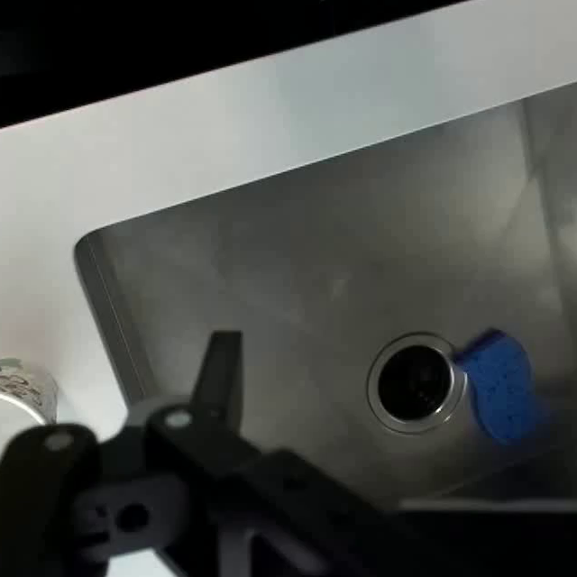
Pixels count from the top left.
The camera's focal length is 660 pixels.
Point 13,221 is 0 centimetres above the countertop.
